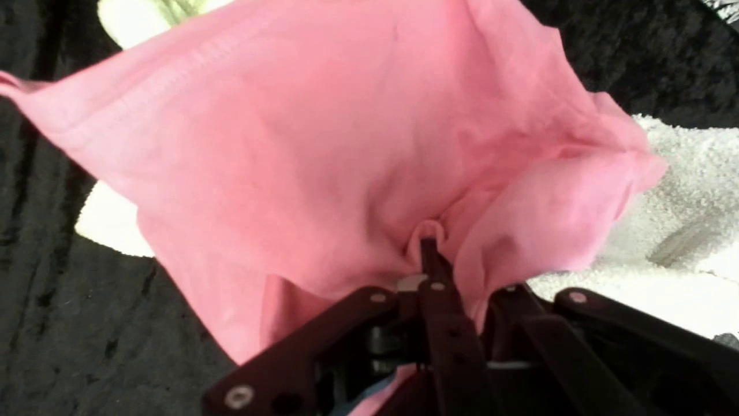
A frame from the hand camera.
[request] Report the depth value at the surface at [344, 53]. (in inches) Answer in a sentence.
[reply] The surface at [344, 53] has a depth from the camera of 6.9in.
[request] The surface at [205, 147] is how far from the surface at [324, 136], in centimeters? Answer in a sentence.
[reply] The actual distance between the surface at [324, 136] and the surface at [205, 147] is close to 4.9cm.
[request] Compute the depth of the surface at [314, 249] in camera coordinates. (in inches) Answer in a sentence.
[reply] The estimated depth of the surface at [314, 249] from the camera is 7.0in.
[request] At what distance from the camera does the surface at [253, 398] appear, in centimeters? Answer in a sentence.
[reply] The camera sees the surface at [253, 398] at a depth of 8.3cm.
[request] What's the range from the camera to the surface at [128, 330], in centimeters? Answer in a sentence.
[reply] The range from the camera to the surface at [128, 330] is 23.8cm.
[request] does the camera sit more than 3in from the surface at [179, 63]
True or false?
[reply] true
